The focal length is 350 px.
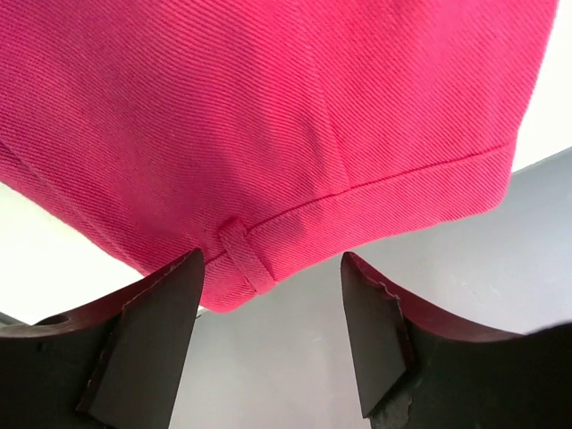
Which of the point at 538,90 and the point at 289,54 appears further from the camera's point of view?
the point at 538,90

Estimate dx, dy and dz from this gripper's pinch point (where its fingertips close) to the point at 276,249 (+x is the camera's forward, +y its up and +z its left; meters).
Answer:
(0.020, 0.002, -0.002)

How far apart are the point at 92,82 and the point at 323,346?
0.670ft

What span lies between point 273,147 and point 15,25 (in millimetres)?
86

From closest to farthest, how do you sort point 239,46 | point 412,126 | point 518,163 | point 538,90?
1. point 239,46
2. point 412,126
3. point 538,90
4. point 518,163

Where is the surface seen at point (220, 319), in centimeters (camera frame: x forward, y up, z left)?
(27.5, -7.8, 5.2)

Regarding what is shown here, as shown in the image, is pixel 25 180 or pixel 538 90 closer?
pixel 25 180

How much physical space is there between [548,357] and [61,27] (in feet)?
0.436

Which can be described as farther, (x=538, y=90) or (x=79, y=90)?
(x=538, y=90)

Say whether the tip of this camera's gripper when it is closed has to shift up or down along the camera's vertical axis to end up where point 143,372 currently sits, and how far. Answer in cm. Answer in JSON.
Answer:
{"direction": "down", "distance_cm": 2.2}

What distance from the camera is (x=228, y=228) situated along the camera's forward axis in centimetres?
15.8

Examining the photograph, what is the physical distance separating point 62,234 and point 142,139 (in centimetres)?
7.5

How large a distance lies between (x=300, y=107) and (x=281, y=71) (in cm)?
1.5

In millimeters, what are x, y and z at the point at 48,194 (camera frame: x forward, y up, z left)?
(131, 10, 90)

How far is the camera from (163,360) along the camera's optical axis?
102 millimetres

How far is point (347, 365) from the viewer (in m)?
0.228

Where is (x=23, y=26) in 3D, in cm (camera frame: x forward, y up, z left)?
(9.8, 5.5, 7.5)

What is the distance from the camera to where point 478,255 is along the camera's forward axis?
0.775 feet

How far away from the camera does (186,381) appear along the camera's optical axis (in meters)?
0.266

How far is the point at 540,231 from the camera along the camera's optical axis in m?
0.232

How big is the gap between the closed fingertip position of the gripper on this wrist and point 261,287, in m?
0.040

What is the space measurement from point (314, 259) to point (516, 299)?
13.8 centimetres

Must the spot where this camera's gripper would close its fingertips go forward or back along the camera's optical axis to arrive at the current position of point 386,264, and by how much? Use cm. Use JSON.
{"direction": "forward", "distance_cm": 10.1}

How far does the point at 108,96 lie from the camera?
4.54 inches

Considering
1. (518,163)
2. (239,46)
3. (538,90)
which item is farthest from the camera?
(518,163)

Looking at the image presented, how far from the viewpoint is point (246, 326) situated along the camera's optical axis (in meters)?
0.267

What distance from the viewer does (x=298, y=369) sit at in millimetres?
239
